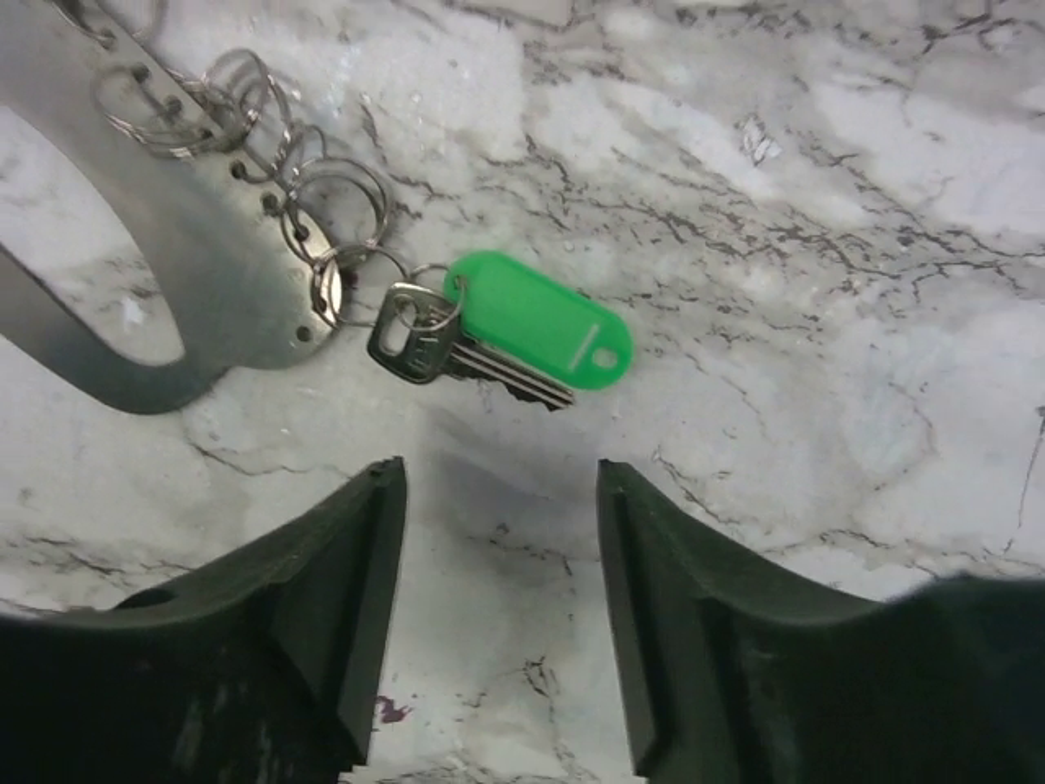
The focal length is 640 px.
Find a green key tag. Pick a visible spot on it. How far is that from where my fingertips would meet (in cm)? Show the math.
Where the fingertips would meet: pixel (502, 480), depth ≈ 14.9 cm
Green key tag: pixel (524, 314), depth ≈ 15.3 cm
Ahead = object depth - fingertip depth = 15.3 - 14.9 = 0.4 cm
Right of the fingertips ≈ 0.5 cm
Down from the fingertips ≈ -3.9 cm
Straight-line distance = sqrt(ahead^2 + right^2 + down^2) = sqrt(0.4^2 + 0.5^2 + (-3.9)^2) = 4.0 cm
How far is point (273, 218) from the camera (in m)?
0.16
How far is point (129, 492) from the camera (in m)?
0.18
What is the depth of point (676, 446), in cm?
16.5
